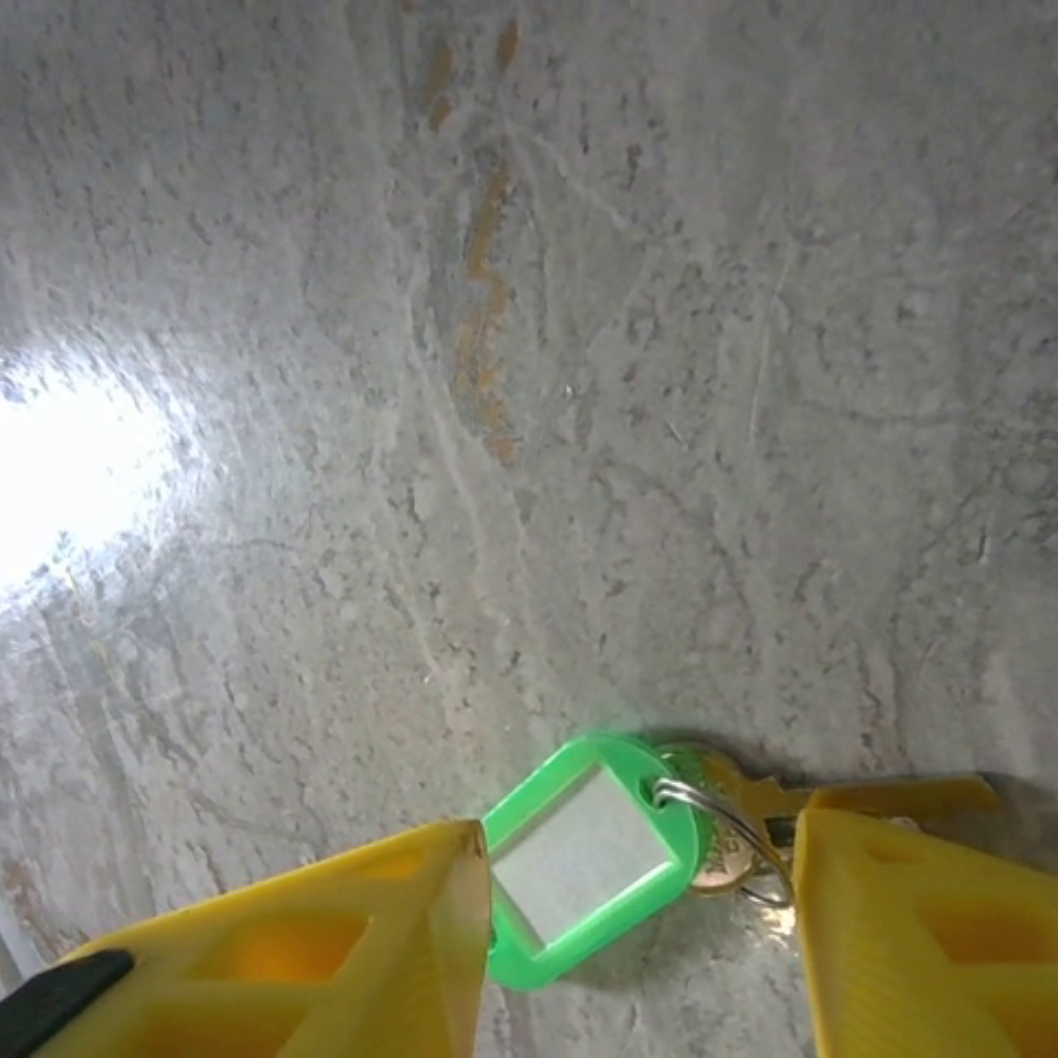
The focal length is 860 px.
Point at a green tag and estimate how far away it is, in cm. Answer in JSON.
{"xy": [589, 858], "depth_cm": 10.9}
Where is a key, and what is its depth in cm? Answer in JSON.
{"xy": [770, 803], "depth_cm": 9.6}
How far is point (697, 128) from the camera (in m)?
0.085
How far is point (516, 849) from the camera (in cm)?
11.4
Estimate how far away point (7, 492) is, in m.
0.148
